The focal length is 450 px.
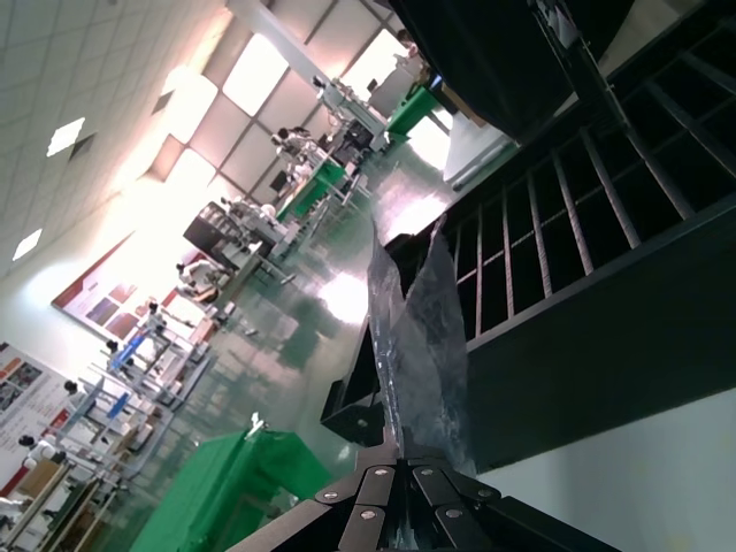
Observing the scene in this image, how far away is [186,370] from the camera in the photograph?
7.424 meters

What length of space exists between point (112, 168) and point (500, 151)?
312.59 inches

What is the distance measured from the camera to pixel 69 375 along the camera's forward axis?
6980mm

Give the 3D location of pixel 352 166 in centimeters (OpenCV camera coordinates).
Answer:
(-22.2, -177.0, 741.5)

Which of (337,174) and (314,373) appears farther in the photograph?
(337,174)

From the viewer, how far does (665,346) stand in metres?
0.334

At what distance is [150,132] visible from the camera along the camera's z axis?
7902mm

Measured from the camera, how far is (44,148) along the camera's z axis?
5.626 metres

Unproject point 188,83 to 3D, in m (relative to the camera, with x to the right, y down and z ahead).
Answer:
(-3.114, -3.336, 7.832)

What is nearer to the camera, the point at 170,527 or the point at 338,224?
the point at 170,527

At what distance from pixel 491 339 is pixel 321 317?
3.987 m

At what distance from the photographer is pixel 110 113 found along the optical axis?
21.010 ft

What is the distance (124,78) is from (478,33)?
268.21 inches

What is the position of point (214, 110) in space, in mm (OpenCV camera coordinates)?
(-2720, -2927, 8056)

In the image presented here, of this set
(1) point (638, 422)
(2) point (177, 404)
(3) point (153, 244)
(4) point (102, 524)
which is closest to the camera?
(1) point (638, 422)

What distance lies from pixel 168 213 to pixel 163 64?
97.67 inches

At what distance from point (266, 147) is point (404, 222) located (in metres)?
5.248

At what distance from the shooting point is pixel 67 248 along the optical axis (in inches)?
290.22

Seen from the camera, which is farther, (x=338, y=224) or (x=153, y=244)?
(x=153, y=244)

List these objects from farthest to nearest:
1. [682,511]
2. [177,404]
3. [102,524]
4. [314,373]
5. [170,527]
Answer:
[177,404], [102,524], [314,373], [170,527], [682,511]

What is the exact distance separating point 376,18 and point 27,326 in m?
7.373

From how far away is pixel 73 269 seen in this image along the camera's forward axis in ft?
24.106

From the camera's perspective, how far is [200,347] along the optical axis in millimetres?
7531
